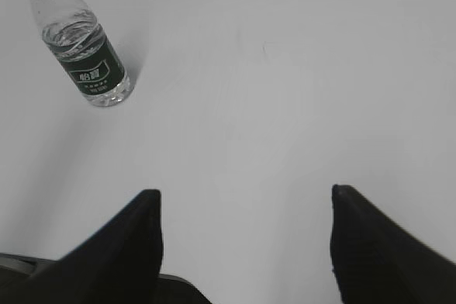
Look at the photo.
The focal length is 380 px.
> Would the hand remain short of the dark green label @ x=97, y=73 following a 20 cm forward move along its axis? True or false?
true
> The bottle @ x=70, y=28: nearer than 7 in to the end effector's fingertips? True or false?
false
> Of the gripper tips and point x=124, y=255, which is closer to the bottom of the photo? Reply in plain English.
Point x=124, y=255 is closer to the bottom edge than the gripper tips.
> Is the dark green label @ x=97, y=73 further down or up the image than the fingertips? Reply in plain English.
In the image, the dark green label @ x=97, y=73 appears further up.
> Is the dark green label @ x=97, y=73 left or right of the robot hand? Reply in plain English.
With respect to the fingers, the dark green label @ x=97, y=73 is located on the left.
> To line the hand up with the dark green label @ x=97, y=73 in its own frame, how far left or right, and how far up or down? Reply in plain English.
The alignment correction needed for the dark green label @ x=97, y=73 in the gripper's frame is 15.5 cm to the left and 3.3 cm down.
